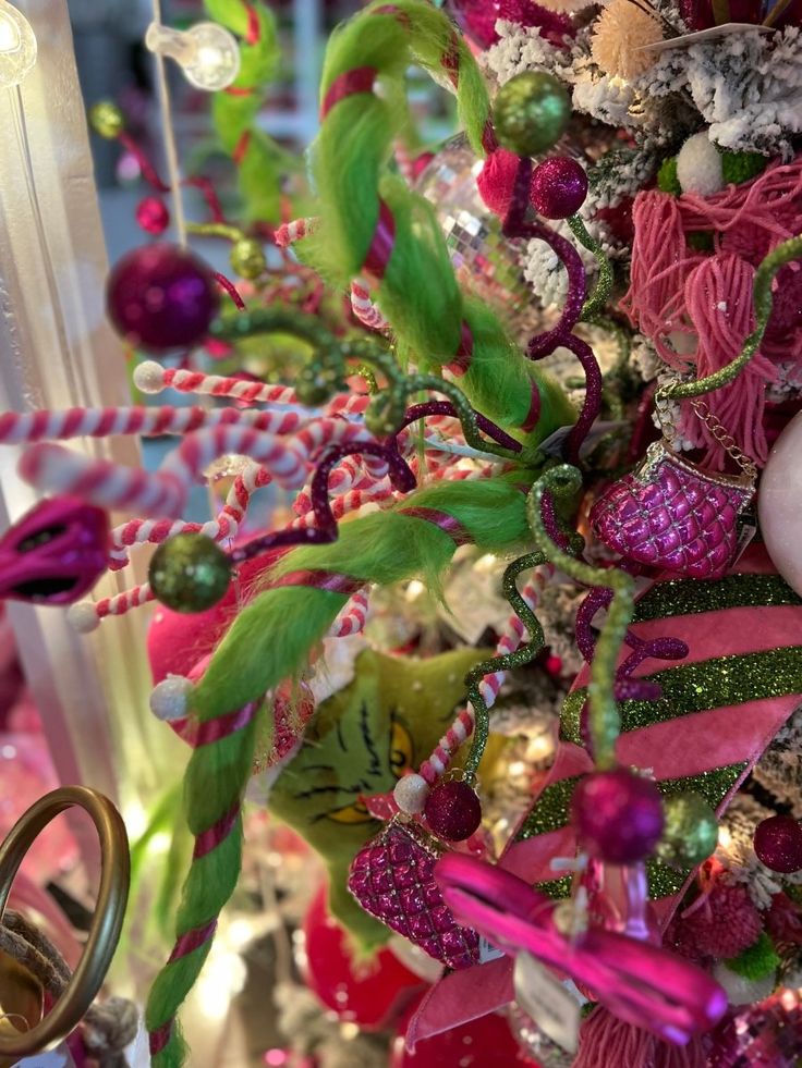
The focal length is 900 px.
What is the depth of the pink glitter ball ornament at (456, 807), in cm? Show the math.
Edges: (452, 779), (452, 843)
True size ~ 3.8 cm
Apparent size = 843 - 779 = 64 px
Depth = focal length * true size / apparent size = 900 * 3.8 / 64 = 53.4 cm
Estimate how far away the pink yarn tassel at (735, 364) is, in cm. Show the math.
Edges: (773, 249), (745, 469)
True size ~ 12.1 cm
Apparent size = sqrt((773 - 745)**2 + (469 - 249)**2) = 222 px
Depth = focal length * true size / apparent size = 900 * 12.1 / 222 = 49.1 cm
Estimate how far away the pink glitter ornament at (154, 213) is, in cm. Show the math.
Edges: (152, 195), (152, 236)
True size ~ 3.8 cm
Apparent size = 236 - 195 = 41 px
Depth = focal length * true size / apparent size = 900 * 3.8 / 41 = 83.4 cm
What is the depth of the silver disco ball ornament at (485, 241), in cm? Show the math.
Edges: (437, 150), (528, 338)
True size ~ 15.1 cm
Apparent size = sqrt((528 - 437)**2 + (338 - 150)**2) = 209 px
Depth = focal length * true size / apparent size = 900 * 15.1 / 209 = 65.0 cm
